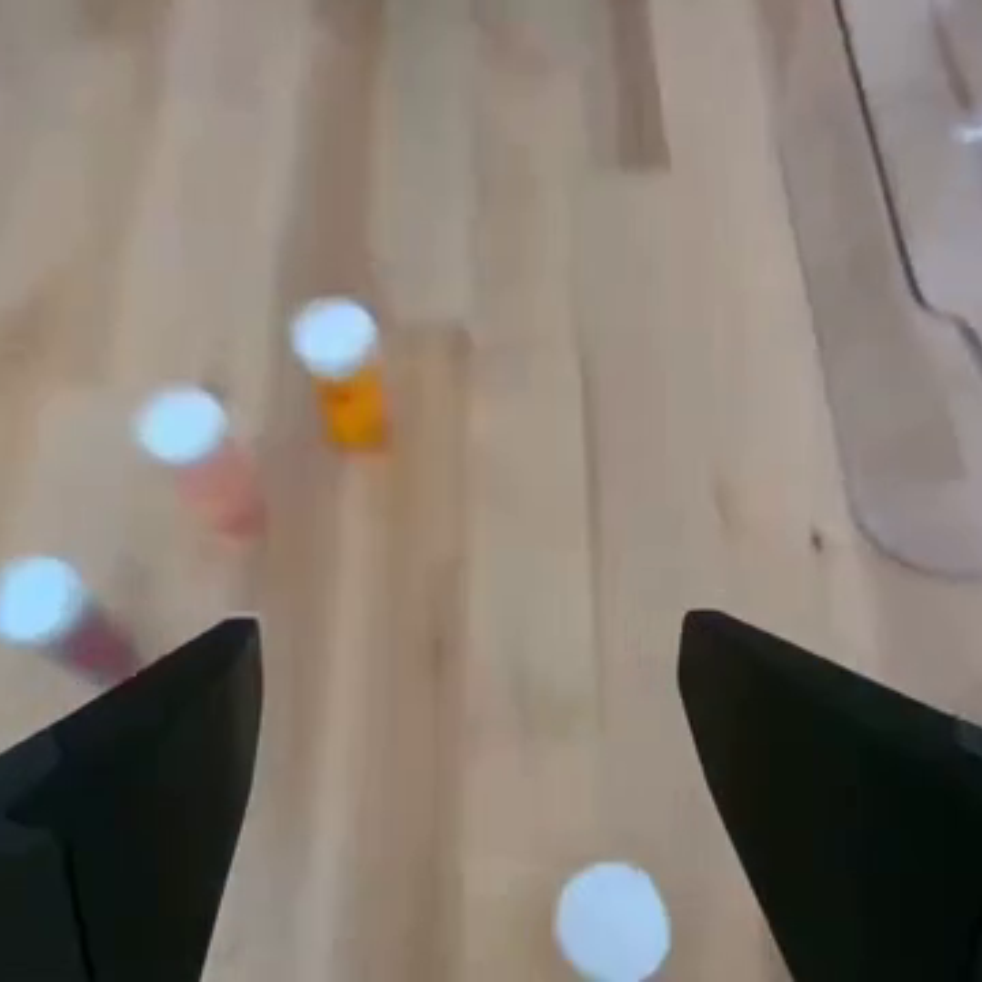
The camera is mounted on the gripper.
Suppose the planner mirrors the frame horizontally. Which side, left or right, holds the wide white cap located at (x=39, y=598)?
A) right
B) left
A
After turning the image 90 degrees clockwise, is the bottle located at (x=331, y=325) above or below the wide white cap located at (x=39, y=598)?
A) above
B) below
B
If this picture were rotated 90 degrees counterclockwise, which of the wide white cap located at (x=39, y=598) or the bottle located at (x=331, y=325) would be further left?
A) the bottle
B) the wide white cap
A
